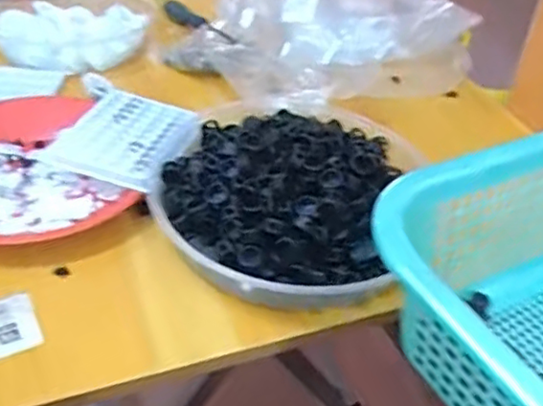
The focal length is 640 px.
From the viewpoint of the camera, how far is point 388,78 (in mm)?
709

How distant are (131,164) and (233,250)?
12.5 cm

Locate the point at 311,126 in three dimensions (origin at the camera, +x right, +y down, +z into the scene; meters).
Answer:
(0.033, -0.063, 0.523)

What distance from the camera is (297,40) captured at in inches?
24.45

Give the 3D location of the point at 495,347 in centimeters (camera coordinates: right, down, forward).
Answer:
(11.5, 7.4, 32.3)

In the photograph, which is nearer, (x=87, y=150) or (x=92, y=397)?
(x=92, y=397)

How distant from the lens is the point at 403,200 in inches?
13.31

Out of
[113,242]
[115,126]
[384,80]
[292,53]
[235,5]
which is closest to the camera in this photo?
[113,242]

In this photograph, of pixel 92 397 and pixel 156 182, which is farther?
pixel 156 182

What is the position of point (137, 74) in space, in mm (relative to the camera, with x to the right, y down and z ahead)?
(-150, -144, 716)

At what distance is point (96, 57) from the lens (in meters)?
0.70

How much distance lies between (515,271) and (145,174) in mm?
284

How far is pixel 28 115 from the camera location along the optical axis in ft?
1.98

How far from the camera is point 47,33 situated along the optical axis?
725 mm

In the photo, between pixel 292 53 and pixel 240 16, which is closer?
pixel 292 53

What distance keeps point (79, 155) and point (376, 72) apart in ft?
1.16

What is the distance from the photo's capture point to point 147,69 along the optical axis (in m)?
0.72

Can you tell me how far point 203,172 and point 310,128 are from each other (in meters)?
0.10

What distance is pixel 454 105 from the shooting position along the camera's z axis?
692 mm

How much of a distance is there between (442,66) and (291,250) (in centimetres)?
43.6

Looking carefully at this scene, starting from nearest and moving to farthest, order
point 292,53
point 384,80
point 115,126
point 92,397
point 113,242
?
point 92,397
point 113,242
point 115,126
point 292,53
point 384,80

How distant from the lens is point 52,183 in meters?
0.52

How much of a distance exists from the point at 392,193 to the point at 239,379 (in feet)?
1.50
